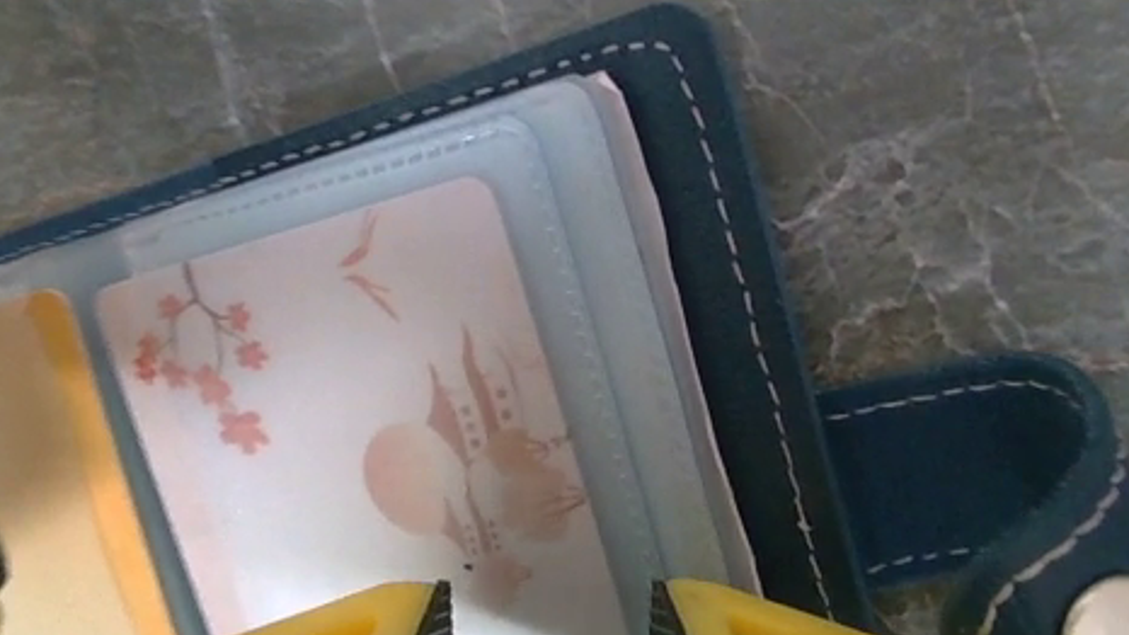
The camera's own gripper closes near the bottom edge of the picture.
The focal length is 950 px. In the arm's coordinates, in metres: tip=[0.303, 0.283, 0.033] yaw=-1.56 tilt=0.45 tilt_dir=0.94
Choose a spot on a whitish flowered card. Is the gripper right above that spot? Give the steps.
Whitish flowered card: at (340, 384)
Going straight down, the gripper lands at: (570, 594)
Error right in the image ≈ -0.026 m
Error up in the image ≈ 0.020 m
Image right, in the arm's axes = (cos(yaw), sin(yaw)) = (cos(-1.56), sin(-1.56)) = (0.011, -1.000)
Image up, in the arm's axes = (-sin(yaw), cos(yaw)) = (1.000, 0.011)
Move = error right × image right + error up × image up = -0.026 × (0.011, -1.000) + 0.020 × (1.000, 0.011) = (0.020, 0.026) m
Goal = tip + move = (0.303, 0.283) + (0.020, 0.026) = (0.323, 0.309) m
Length of the move = √(0.020² + 0.026²) = 0.033 m
Lined up (within 0.02 m)? 0.033 ≥ 0.02, so no
